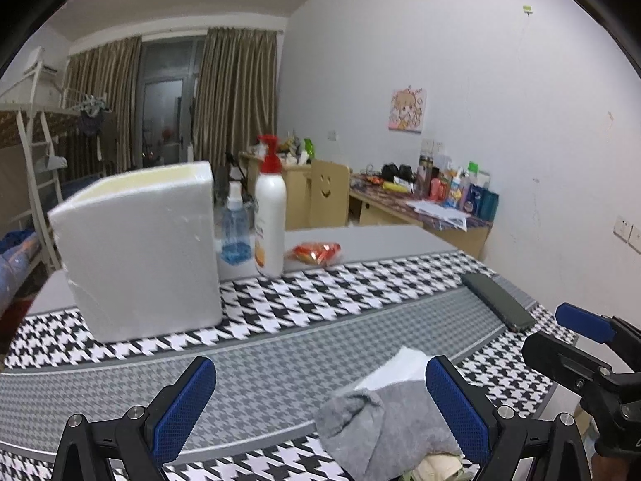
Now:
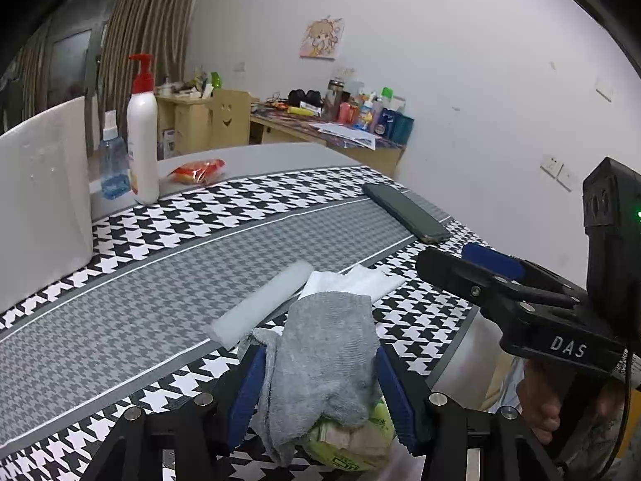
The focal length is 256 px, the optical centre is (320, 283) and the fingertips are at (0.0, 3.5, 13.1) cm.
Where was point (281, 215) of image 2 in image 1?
[395, 305]
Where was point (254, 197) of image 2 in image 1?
[370, 285]
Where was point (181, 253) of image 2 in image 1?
[311, 333]
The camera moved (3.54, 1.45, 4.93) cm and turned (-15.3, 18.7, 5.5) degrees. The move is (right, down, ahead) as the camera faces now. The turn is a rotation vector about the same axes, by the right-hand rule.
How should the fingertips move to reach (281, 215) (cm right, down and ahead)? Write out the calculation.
Match in image 1: (395, 305)
Lens distortion: too large to triangulate
Estimated depth ≈ 30.2 cm
Right of the camera ≈ -4.8 cm
Down from the camera ≈ -8.4 cm
From the fingertips = (right, down, depth) − fingertips = (-4.8, -8.4, 30.2) − (0.0, 3.5, 13.1) = (-4.8, -11.9, 17.1) cm
Is that point where the fingertips would close? no
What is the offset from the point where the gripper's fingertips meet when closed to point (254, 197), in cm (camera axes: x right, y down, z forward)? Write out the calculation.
Match in image 1: (370, 285)
Lens distortion: too large to triangulate
Estimated depth ≈ 32.3 cm
Right of the camera ≈ -8.8 cm
Down from the camera ≈ -11.6 cm
From the fingertips = (right, down, depth) − fingertips = (-8.8, -11.6, 32.3) − (0.0, 3.5, 13.1) = (-8.8, -15.1, 19.2) cm
Is that point where the fingertips would close? no
